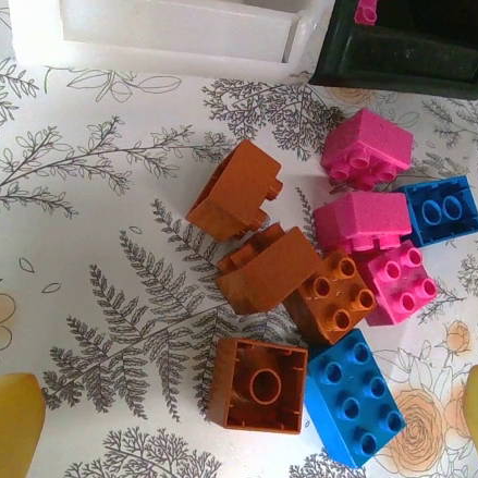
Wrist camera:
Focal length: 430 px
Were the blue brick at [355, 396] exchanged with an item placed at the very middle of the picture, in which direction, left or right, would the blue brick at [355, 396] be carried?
left

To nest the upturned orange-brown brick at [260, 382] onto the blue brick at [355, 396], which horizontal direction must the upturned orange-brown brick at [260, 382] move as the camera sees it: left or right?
right

